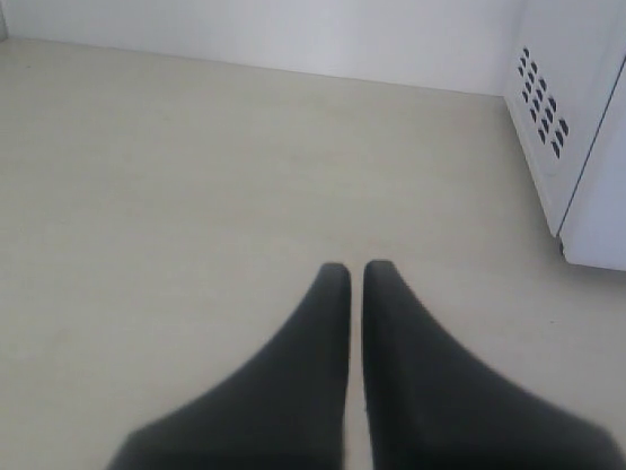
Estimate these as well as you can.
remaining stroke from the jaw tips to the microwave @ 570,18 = 37.6 centimeters.
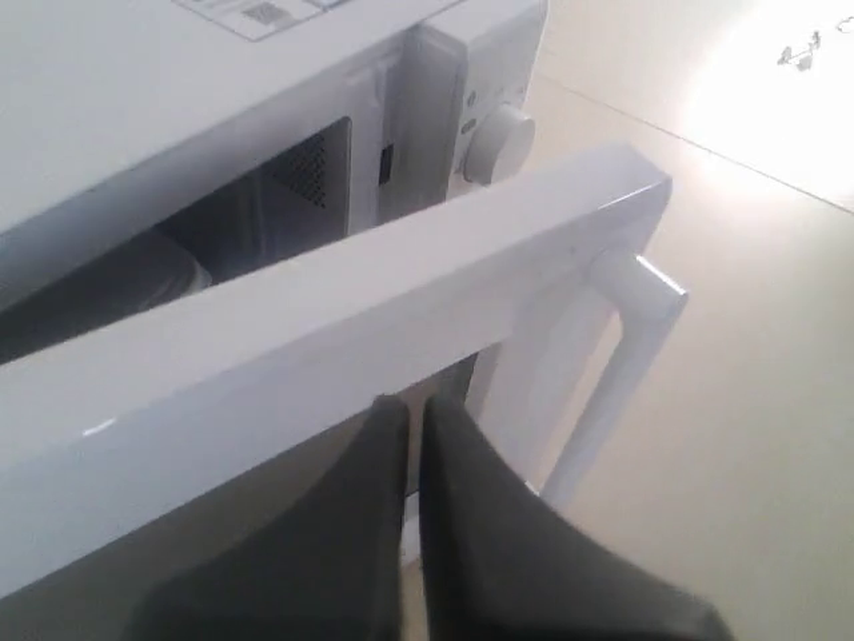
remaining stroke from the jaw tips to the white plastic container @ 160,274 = 22.6 centimeters.
